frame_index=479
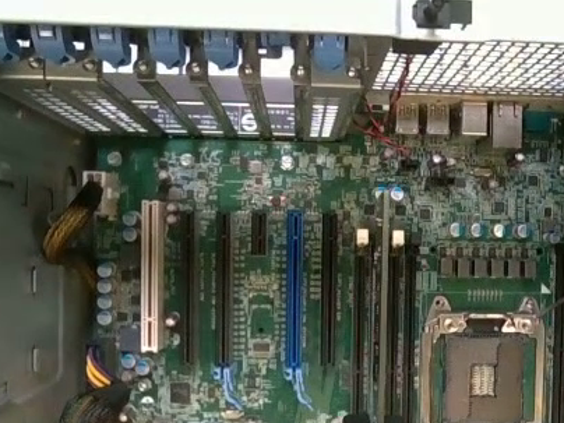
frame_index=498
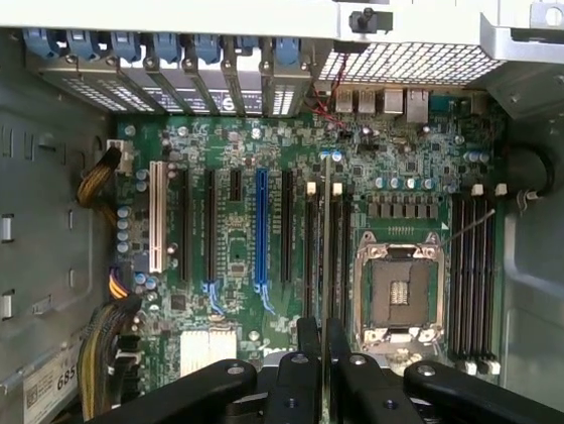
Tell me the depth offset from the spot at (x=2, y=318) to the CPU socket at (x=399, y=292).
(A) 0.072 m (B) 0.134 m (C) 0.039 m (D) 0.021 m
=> B
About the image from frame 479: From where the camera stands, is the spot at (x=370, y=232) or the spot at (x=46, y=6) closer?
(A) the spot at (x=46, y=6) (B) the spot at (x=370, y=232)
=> A
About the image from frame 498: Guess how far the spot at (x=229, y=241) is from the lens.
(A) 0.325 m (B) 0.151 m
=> A
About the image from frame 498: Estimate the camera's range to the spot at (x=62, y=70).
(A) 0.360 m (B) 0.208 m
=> B
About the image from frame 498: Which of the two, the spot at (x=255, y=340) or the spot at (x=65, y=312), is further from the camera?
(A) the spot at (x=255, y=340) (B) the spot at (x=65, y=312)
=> A
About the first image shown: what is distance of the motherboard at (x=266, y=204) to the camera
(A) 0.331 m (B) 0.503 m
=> A
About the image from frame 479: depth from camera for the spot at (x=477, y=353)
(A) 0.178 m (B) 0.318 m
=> B
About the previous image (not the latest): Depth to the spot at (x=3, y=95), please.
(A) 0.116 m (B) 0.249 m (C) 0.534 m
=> B
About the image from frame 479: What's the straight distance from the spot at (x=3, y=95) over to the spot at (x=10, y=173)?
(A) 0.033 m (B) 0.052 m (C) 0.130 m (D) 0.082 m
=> A
